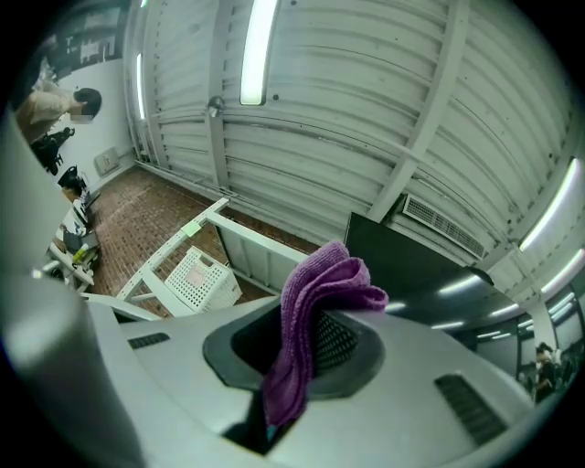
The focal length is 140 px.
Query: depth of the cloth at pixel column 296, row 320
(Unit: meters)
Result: Its depth is about 0.08 m.
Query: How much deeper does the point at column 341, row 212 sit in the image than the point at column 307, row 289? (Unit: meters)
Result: 1.48 m, approximately.
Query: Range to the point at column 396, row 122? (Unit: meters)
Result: Around 0.77 m.
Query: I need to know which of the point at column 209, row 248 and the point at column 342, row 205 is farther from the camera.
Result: The point at column 342, row 205 lies farther out.
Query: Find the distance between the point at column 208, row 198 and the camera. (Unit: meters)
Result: Its depth is about 1.77 m.
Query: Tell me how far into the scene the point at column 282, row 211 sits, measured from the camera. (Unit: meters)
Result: About 1.91 m.
